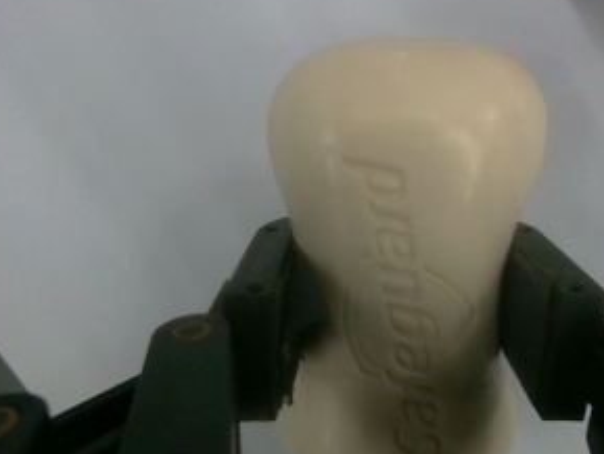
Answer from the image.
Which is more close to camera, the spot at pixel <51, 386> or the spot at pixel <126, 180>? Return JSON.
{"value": "spot at pixel <126, 180>"}
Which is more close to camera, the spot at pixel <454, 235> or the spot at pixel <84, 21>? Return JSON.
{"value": "spot at pixel <454, 235>"}
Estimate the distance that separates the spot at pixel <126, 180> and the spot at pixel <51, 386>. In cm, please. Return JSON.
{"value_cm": 7.5}
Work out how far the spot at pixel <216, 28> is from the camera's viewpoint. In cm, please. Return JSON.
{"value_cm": 12.0}
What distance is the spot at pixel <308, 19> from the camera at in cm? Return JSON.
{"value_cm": 11.6}
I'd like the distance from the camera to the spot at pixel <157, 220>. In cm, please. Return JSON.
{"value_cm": 13.6}
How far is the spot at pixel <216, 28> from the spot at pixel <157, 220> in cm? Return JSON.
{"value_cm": 5.6}
